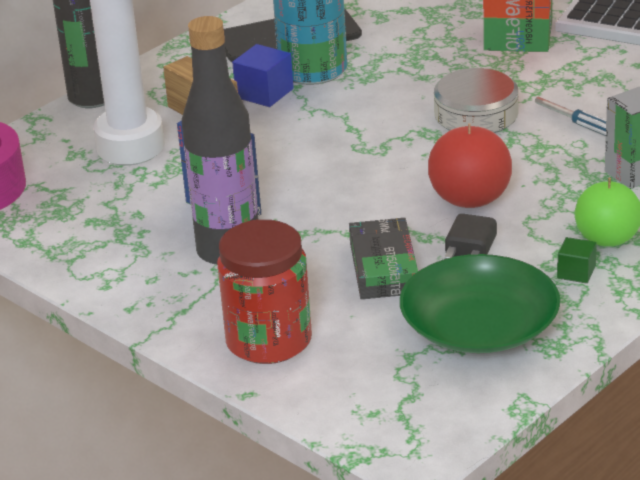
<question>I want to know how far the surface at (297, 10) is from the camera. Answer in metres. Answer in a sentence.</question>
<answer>I'd estimate 1.92 m.</answer>
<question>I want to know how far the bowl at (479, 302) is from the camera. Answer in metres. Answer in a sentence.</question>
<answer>I'd estimate 1.62 m.</answer>
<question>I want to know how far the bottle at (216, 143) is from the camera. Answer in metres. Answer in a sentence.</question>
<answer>I'd estimate 1.63 m.</answer>
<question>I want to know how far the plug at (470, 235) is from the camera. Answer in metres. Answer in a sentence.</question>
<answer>I'd estimate 1.68 m.</answer>
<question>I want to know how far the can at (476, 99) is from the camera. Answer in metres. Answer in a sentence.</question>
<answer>I'd estimate 1.85 m.</answer>
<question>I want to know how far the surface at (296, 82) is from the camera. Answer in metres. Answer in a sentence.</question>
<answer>I'd estimate 1.97 m.</answer>
